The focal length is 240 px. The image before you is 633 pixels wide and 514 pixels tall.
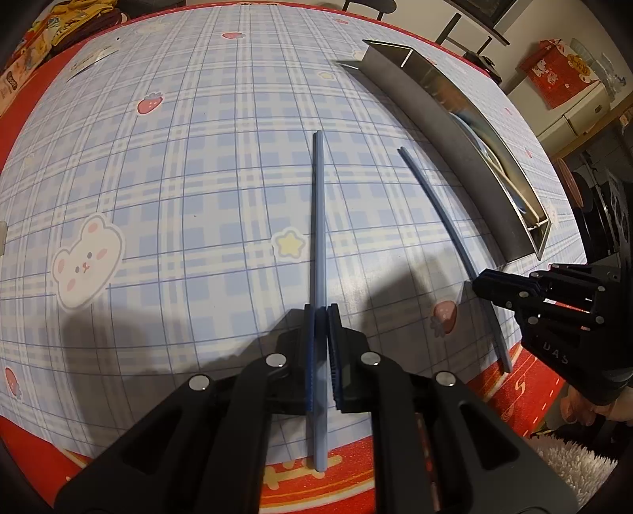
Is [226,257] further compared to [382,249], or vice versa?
[382,249]

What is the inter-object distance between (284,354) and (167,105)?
205 millimetres

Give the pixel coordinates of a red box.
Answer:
[558,75]

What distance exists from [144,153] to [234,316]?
0.430 feet

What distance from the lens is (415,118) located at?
0.208m

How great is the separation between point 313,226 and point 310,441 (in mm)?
128

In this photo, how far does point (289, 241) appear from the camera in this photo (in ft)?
0.458

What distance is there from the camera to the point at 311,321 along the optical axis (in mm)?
106

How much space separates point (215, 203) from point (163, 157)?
0.189ft

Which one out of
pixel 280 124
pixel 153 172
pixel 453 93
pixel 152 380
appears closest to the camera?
pixel 152 380

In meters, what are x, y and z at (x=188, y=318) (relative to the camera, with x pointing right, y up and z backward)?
(-0.067, -0.034, -0.112)

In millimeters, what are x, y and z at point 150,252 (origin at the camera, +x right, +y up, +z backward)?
(-95, 1, -116)

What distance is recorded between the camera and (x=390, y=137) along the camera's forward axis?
19.3 centimetres

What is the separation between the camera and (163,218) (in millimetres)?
123

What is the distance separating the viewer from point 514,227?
16.8 centimetres

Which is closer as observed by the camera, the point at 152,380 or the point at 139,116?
the point at 152,380

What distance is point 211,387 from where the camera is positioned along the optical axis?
2.45 inches

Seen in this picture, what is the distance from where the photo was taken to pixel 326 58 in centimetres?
21.7
